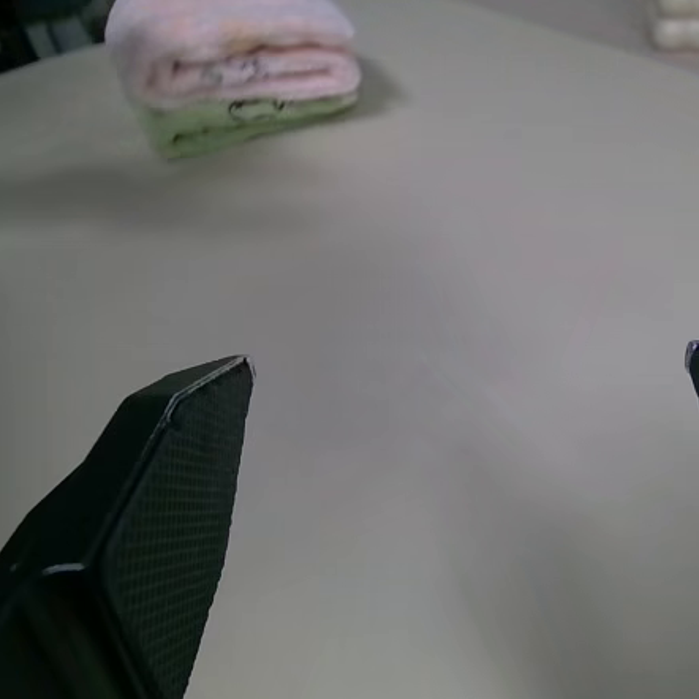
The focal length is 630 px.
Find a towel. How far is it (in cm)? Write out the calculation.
Pixel: (201, 30)
Edge pixels: (106, 38), (349, 24)
Span in the image = √((349 − 106)² + (38 − 24)²) = 243 px
Actual span ≈ 16.4 cm
Depth = focal length × actual span ÷ span in the image = 630 × 16.4 ÷ 243 = 42.5 cm
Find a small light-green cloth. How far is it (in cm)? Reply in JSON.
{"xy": [211, 125], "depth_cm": 44.1}
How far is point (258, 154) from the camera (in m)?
0.444
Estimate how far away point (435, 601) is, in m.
0.190
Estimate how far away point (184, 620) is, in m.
0.070
